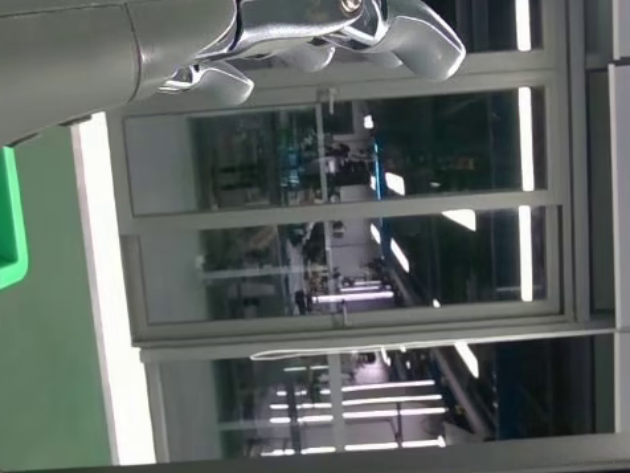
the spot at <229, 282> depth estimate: 2.76 m.
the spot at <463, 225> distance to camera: 2.65 m.
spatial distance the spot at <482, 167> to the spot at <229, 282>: 1.31 m.
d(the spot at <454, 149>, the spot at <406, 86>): 0.37 m.
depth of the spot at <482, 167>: 2.61 m.
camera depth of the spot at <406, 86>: 2.49 m.
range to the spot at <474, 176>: 2.62 m.
